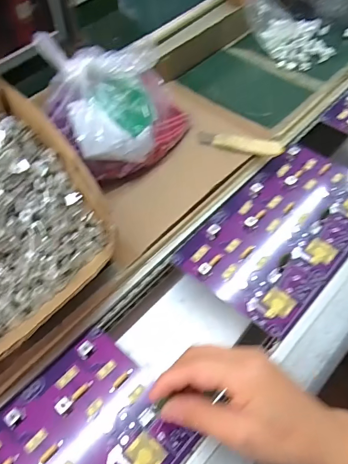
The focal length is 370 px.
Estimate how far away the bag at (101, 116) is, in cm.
41.7
